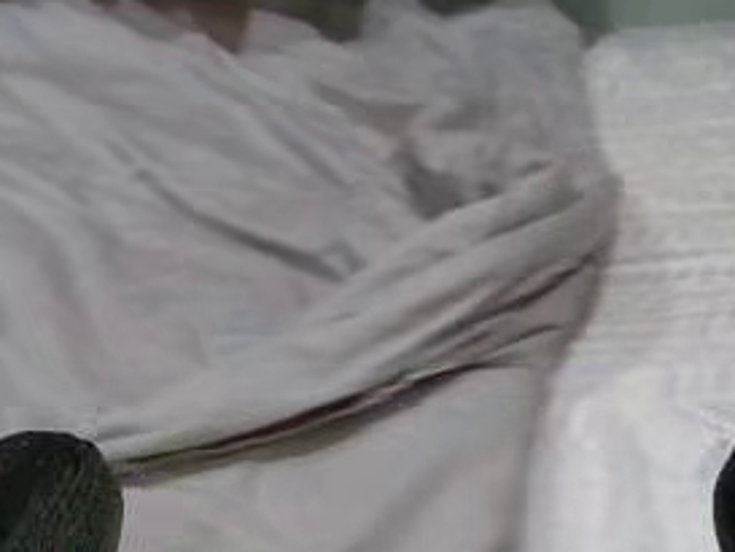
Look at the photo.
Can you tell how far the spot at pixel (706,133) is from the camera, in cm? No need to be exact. 102 centimeters
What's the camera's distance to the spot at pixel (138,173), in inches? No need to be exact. 35 inches
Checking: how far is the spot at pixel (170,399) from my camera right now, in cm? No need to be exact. 54 centimeters
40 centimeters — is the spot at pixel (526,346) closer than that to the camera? nope
